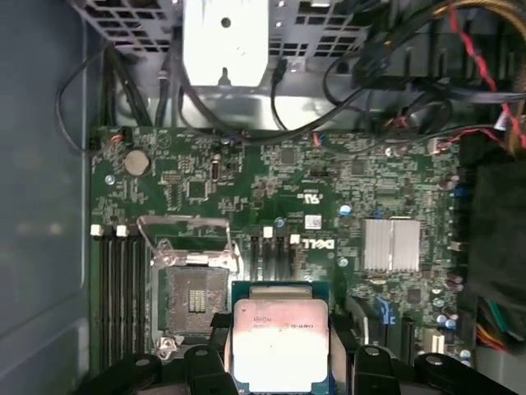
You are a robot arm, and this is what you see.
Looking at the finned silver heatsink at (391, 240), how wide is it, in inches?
1.8 in
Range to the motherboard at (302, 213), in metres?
0.270 m
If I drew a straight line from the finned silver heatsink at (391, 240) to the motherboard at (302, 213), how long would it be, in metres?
0.076 m
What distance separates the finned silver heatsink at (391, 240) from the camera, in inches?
10.4 in
